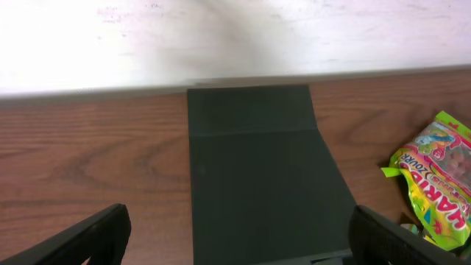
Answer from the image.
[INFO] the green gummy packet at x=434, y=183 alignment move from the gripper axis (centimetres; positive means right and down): (+28.2, +14.2)
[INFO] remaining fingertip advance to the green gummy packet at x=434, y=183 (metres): 0.201
